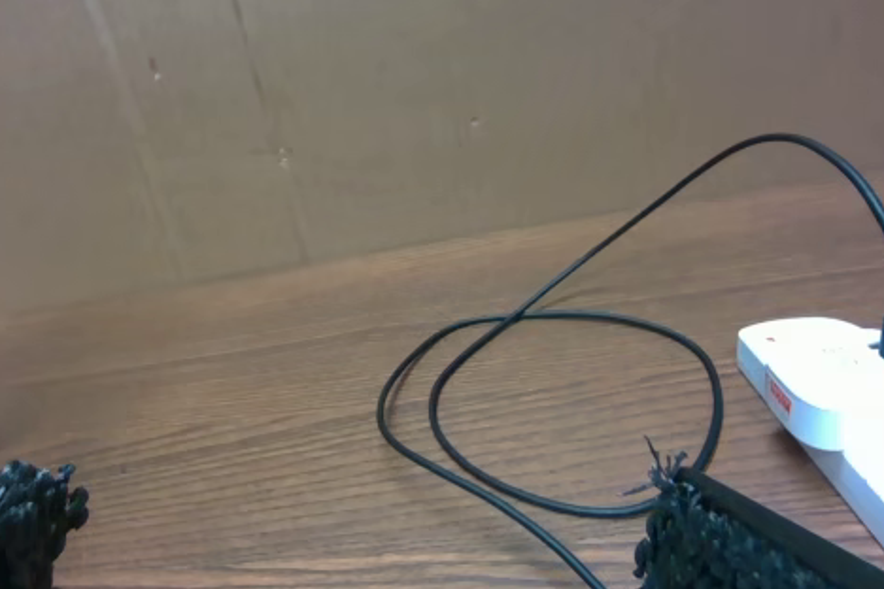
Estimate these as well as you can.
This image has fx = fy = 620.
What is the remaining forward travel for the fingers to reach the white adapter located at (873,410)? Approximately 13.7cm.
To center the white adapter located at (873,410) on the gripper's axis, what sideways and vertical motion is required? Right: 21.3cm and down: 8.7cm.
